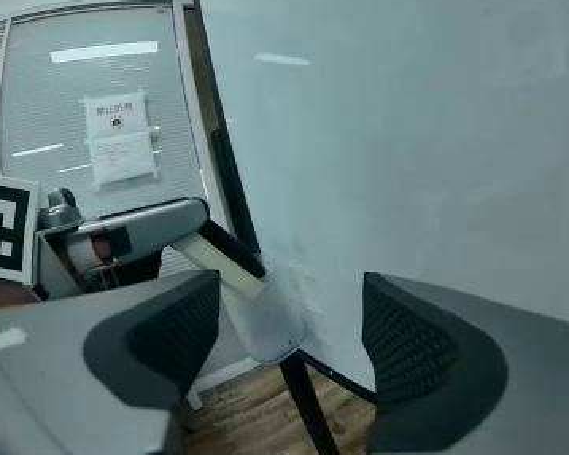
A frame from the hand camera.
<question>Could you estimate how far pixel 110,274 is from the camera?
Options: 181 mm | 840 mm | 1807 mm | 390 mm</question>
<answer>181 mm</answer>
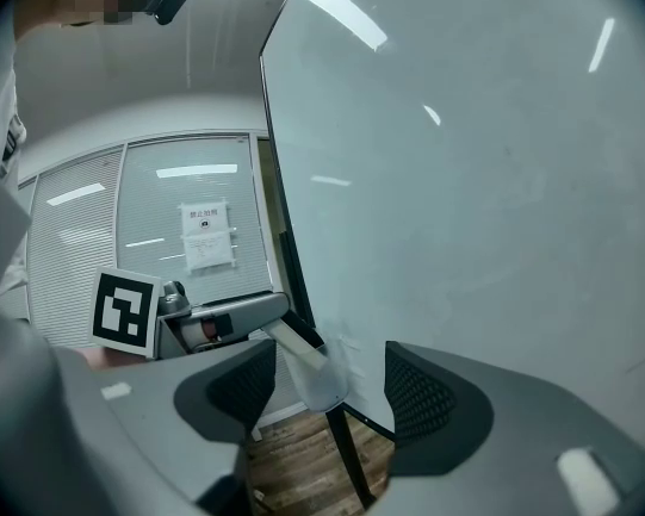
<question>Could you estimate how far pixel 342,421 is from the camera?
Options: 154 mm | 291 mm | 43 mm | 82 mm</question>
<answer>291 mm</answer>
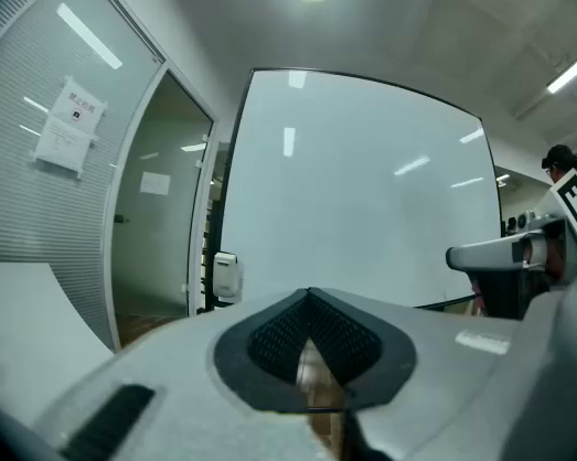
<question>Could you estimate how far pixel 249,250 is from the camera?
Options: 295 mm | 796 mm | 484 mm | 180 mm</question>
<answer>484 mm</answer>
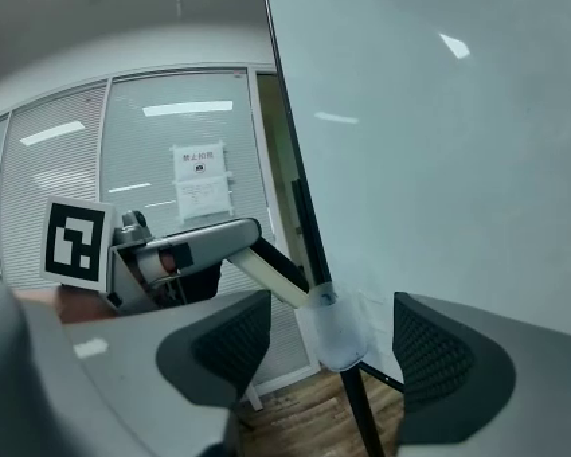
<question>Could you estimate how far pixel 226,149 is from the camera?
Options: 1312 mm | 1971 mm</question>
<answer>1312 mm</answer>
